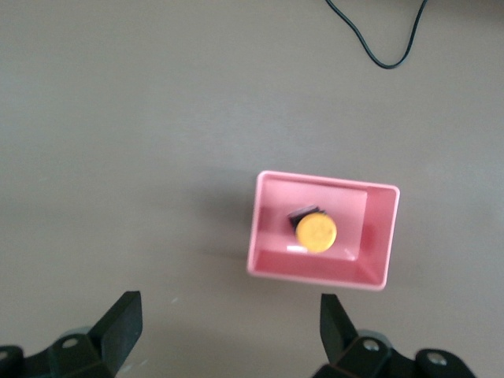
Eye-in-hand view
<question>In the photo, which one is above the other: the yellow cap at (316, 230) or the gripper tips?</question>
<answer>The yellow cap at (316, 230) appears above the gripper tips in the photo.</answer>
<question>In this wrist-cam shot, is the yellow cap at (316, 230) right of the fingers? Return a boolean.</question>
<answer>true</answer>
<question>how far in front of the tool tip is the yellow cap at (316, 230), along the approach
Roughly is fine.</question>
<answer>5 inches along the approach axis.</answer>
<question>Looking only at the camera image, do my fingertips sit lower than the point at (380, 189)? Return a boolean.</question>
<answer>True.</answer>
